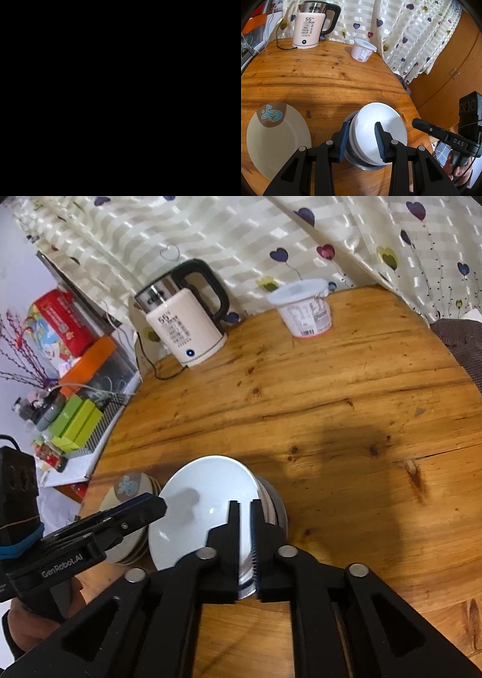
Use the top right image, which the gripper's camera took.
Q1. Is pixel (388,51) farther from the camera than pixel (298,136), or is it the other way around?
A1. Pixel (388,51)

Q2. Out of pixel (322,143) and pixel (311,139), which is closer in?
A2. Pixel (322,143)

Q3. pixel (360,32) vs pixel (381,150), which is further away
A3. Pixel (360,32)

